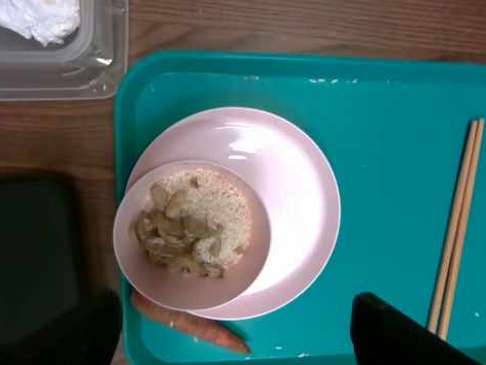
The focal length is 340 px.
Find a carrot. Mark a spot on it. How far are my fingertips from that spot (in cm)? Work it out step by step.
Where the fingertips would meet: at (235, 305), depth ~ 9.5 cm
Carrot: at (201, 328), depth ~ 29.7 cm
Ahead = object depth - fingertip depth = 29.7 - 9.5 = 20.2 cm
Right of the fingertips ~ -3.2 cm
Down from the fingertips ~ 9.3 cm
Total distance = sqrt(ahead**2 + right**2 + down**2) = sqrt(20.2**2 + (-3.2)**2 + 9.3**2) = 22.5 cm
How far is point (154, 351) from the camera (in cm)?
31.9
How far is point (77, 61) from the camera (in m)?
0.267
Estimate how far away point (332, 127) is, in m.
0.302
